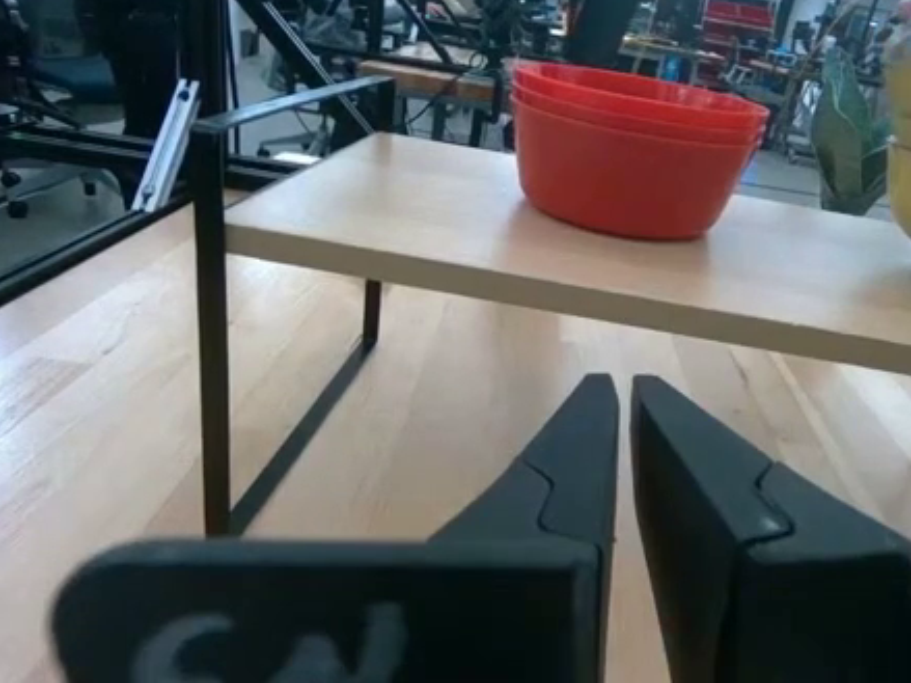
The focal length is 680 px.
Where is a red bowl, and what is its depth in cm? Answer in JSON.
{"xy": [625, 183], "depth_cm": 28.6}
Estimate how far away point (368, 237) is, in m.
0.252
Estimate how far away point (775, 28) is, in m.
2.845
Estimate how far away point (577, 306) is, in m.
0.245
